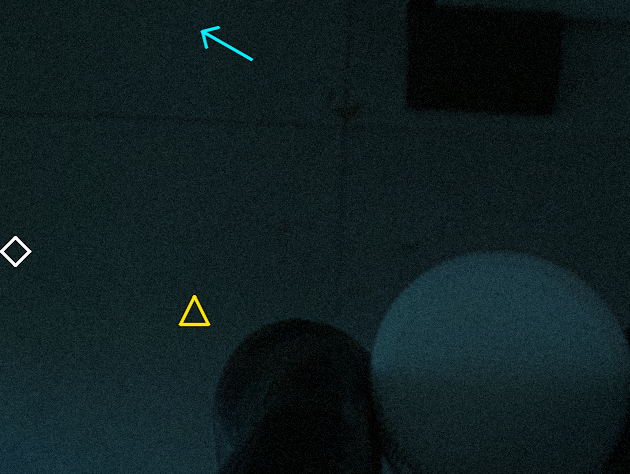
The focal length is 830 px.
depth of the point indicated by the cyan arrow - 0.683 m
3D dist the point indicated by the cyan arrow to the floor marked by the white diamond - 0.232 m
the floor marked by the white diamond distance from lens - 0.702 m
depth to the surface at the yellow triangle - 0.676 m
